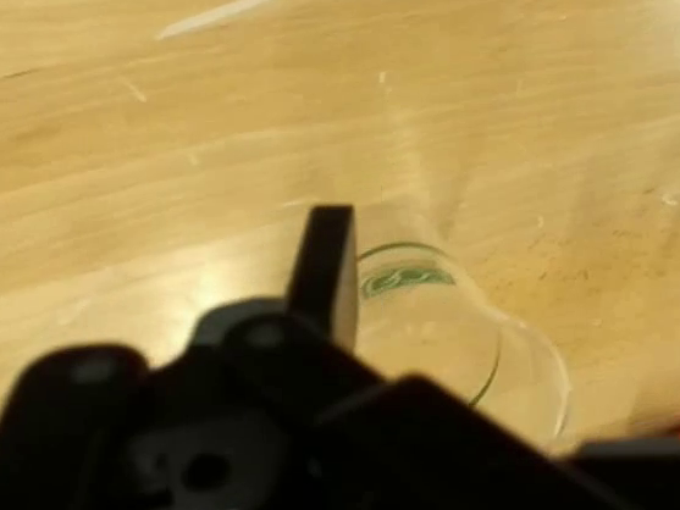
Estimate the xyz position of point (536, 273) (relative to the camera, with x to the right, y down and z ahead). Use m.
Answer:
(0.091, 0.009, 0.407)

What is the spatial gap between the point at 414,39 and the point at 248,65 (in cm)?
6.5

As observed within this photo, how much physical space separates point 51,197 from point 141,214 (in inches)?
1.33

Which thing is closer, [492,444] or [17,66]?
[492,444]

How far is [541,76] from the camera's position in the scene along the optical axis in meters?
0.360

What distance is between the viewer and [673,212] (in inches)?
15.63

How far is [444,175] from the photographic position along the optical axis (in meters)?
0.379

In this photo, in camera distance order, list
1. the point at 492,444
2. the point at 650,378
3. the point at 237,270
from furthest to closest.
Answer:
the point at 650,378 > the point at 237,270 > the point at 492,444

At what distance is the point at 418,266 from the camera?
390 millimetres

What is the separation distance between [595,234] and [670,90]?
0.242ft

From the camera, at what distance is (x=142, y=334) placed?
0.405 metres

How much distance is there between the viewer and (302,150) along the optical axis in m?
0.369

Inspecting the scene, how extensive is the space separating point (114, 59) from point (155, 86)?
0.057 ft

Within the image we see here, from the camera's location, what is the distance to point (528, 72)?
359 millimetres

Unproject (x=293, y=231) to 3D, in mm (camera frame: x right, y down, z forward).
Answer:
(-19, -10, 387)

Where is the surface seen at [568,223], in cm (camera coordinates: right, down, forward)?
(10.3, -1.4, 39.5)

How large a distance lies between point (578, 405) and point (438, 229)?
129 millimetres

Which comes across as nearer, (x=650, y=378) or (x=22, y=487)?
(x=22, y=487)

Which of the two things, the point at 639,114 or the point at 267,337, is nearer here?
the point at 267,337

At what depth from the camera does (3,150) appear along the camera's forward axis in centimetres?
36.0

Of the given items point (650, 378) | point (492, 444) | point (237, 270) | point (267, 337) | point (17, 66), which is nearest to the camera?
point (492, 444)

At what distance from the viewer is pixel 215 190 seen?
37.5 cm

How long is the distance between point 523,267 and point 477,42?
0.109m
